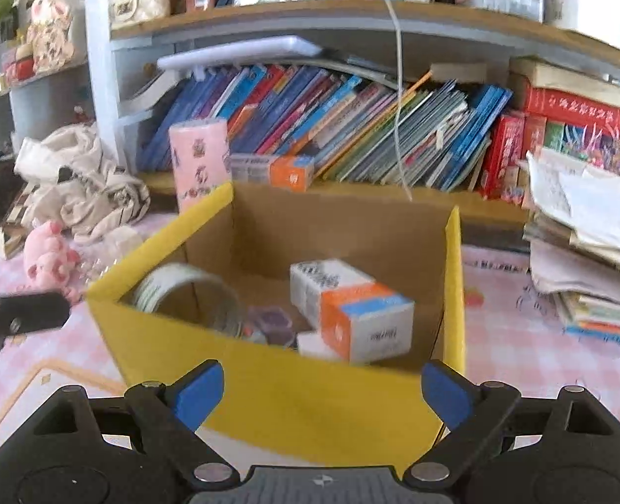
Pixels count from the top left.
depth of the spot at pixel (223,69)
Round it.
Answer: Approx. 56 centimeters
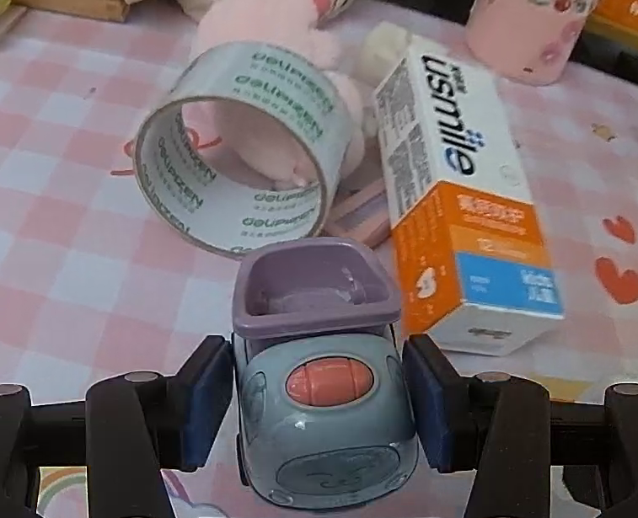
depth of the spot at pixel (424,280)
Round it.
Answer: Approx. 25 centimeters
